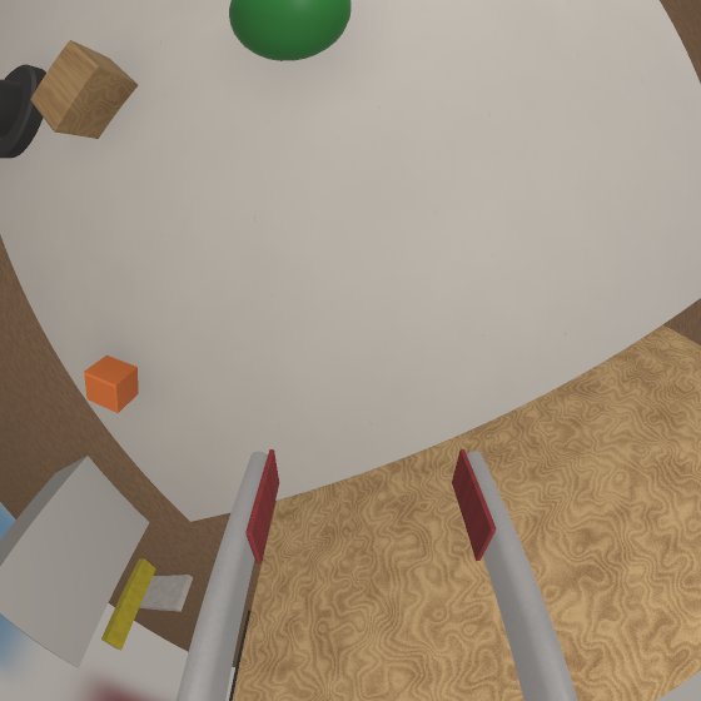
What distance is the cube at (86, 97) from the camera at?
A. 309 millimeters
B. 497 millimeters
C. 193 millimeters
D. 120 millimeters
D

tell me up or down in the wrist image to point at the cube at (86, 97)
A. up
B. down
A

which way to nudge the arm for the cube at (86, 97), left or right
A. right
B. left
B

